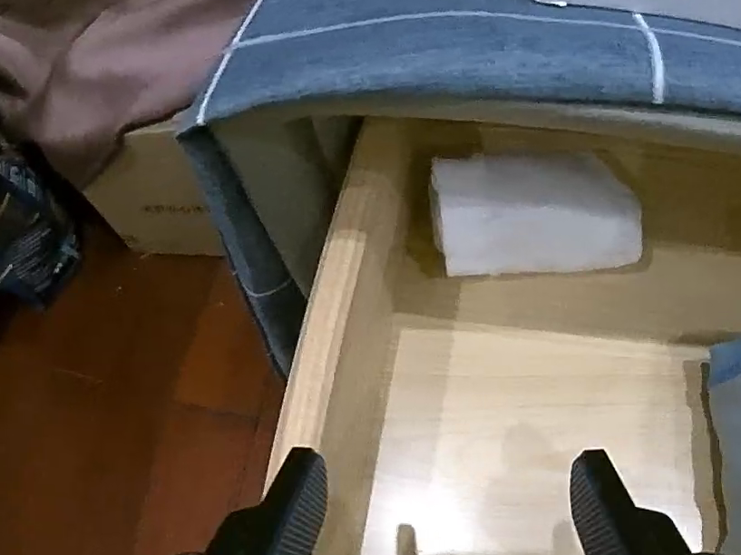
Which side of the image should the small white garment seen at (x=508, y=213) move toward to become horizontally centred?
left
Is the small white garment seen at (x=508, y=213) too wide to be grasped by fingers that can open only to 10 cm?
no
